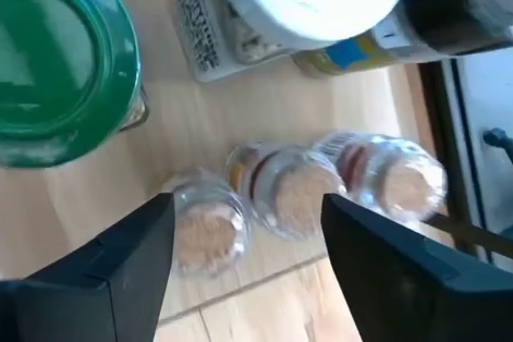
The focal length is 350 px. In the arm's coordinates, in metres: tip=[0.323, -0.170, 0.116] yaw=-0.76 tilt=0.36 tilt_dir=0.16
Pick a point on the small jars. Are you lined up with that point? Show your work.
Small jars: pixel (298, 195)
Going straight down, the gripper lands at: (205, 173)
Gap right in the image ≈ 0.029 m
Gap up in the image ≈ -0.003 m
Image right, in the arm's axes = (cos(yaw), sin(yaw)) = (cos(-0.76), sin(-0.76)) = (0.725, -0.689)
Image up, in the arm's axes = (-sin(yaw), cos(yaw)) = (0.689, 0.725)
Move = gap right × image right + gap up × image up = 0.029 × (0.725, -0.689) + (-0.003) × (0.689, 0.725) = (0.019, -0.022) m
Target = tip + move = (0.323, -0.170) + (0.019, -0.022) = (0.342, -0.192) m
Distance to move = √(0.019² + (-0.022)²) = 0.029 m
Lined up (within 0.02 m)? 0.029 ≥ 0.02, so no
